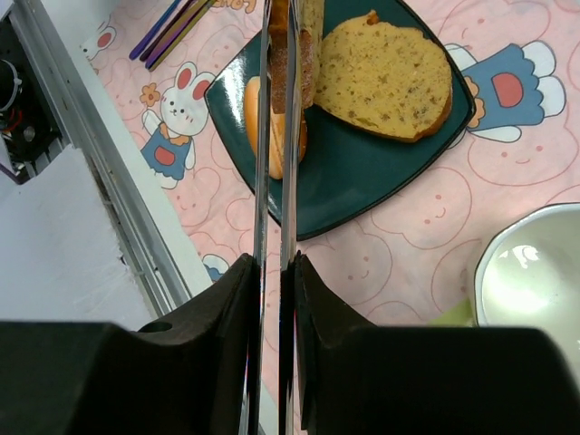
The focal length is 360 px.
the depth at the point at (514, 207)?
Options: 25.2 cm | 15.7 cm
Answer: 25.2 cm
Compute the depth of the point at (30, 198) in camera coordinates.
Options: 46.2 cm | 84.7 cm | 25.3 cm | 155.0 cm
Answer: 46.2 cm
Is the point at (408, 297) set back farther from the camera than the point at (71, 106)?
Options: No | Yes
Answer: No
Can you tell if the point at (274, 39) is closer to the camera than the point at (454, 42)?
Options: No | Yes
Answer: Yes
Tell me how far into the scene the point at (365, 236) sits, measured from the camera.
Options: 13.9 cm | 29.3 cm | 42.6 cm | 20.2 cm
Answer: 29.3 cm
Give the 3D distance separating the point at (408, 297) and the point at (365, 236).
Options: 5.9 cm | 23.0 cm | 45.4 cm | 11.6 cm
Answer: 5.9 cm
